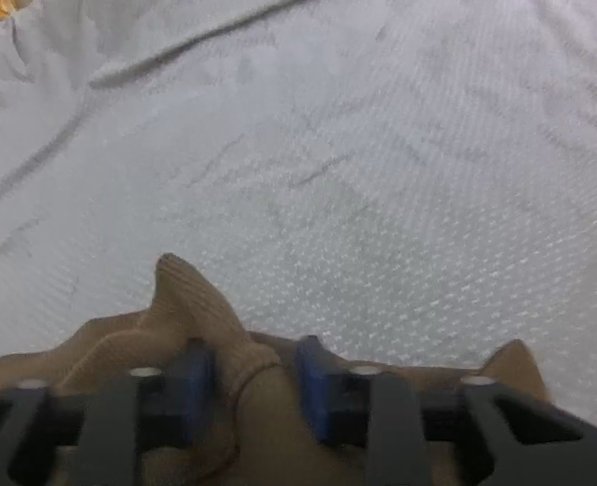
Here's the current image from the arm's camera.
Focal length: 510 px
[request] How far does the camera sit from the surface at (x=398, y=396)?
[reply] 8.8cm.
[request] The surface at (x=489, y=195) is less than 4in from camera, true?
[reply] Nope.
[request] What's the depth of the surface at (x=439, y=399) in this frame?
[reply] 8.9cm.
